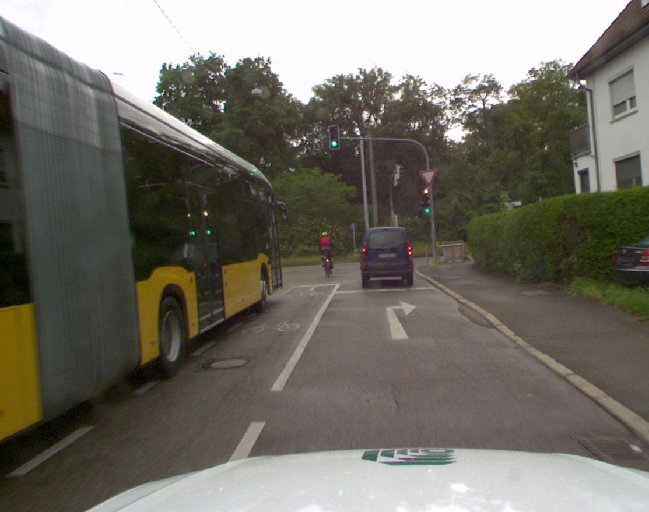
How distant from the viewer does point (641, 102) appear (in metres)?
16.9

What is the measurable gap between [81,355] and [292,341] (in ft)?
12.2

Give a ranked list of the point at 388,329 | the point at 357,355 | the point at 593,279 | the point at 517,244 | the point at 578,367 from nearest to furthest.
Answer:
1. the point at 578,367
2. the point at 357,355
3. the point at 388,329
4. the point at 593,279
5. the point at 517,244

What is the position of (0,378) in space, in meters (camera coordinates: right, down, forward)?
(-2.11, 0.80, 4.14)

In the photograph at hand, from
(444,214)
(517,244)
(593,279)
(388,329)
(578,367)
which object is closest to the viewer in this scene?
(578,367)

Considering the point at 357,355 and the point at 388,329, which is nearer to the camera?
the point at 357,355

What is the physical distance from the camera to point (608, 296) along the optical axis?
993cm

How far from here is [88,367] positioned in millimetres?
5213

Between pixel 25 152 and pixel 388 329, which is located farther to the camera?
pixel 388 329

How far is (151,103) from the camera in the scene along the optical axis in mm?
7317

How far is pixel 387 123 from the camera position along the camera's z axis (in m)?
51.3

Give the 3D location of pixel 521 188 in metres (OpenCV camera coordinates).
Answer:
(19.19, -6.44, 52.17)

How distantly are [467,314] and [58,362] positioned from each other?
24.1ft

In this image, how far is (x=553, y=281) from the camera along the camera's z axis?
1310cm

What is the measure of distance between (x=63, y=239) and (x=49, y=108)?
1078mm

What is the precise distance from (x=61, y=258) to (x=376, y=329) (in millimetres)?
5421

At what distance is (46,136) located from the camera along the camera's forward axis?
4.90 m

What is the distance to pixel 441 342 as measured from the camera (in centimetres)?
793

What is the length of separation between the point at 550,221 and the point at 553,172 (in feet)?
120

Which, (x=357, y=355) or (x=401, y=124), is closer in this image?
(x=357, y=355)

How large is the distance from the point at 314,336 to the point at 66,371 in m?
4.40

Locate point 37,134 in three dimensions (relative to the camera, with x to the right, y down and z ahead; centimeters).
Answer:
(-220, -95, 476)

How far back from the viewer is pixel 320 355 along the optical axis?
7.57 m
